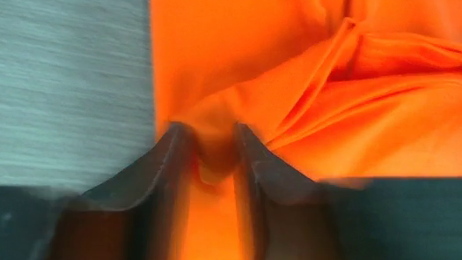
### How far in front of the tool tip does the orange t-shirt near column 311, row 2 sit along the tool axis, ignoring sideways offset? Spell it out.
three inches

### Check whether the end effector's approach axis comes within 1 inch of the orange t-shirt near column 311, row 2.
no

